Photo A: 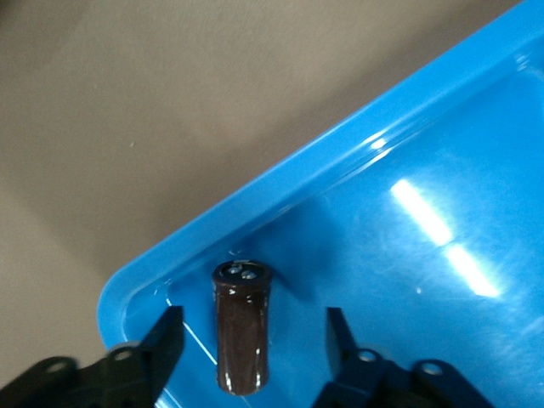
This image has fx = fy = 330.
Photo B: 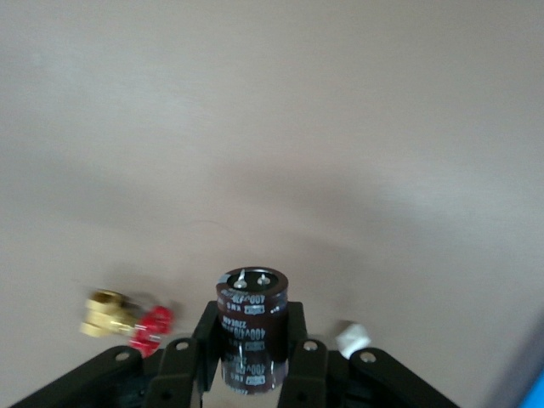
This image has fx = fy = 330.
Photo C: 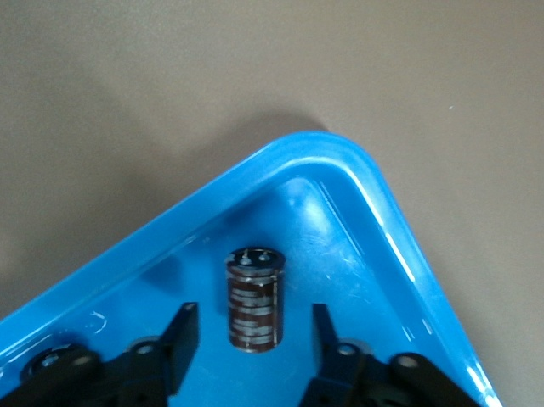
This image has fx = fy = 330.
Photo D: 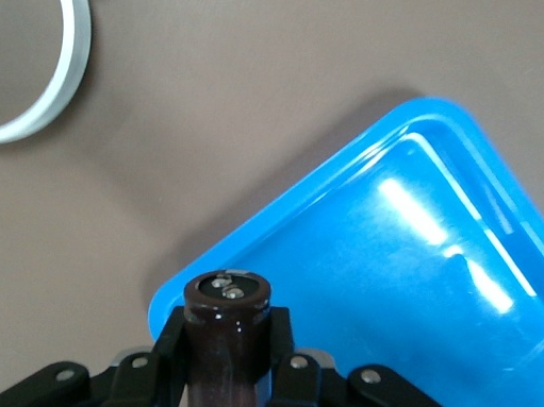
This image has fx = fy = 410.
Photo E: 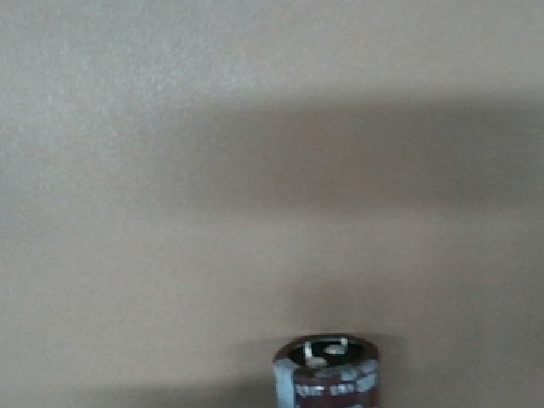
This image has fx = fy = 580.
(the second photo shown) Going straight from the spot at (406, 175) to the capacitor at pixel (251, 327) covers 9.2in.
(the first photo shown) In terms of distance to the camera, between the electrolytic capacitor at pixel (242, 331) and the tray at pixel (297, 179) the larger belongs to the electrolytic capacitor.
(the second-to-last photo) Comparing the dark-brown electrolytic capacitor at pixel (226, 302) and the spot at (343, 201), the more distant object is the spot at (343, 201).
